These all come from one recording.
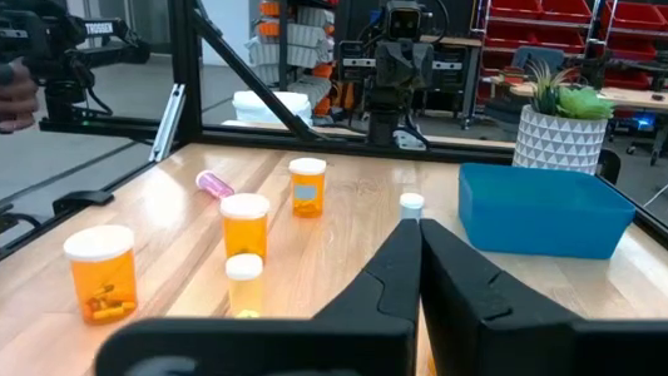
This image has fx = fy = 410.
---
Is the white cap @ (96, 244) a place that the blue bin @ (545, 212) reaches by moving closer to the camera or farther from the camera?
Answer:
closer
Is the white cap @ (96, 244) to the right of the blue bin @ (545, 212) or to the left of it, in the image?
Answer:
left
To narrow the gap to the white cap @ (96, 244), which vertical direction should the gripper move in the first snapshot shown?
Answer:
down
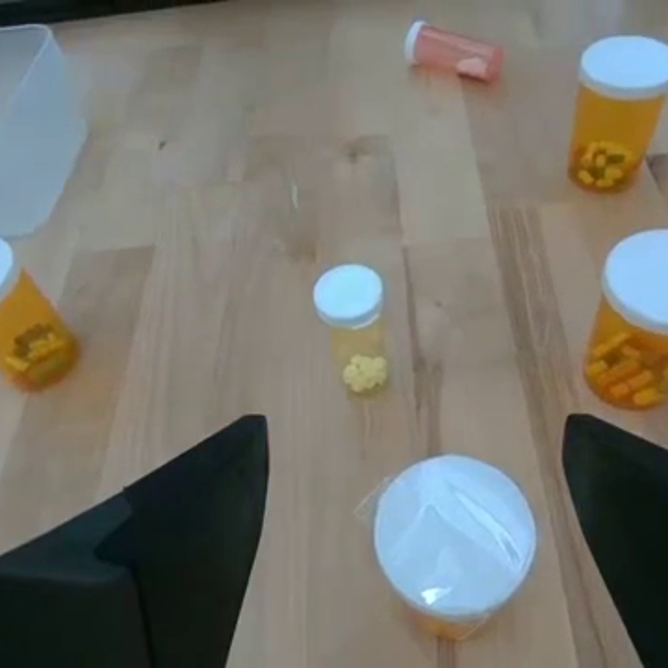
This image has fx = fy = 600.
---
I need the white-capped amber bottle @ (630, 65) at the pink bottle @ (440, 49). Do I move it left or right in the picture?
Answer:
left
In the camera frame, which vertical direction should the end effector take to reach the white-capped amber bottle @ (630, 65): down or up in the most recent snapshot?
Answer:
up
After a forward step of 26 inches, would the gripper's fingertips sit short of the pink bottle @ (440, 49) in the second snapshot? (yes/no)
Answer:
no
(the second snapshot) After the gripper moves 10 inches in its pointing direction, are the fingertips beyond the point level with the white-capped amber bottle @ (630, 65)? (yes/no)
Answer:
yes
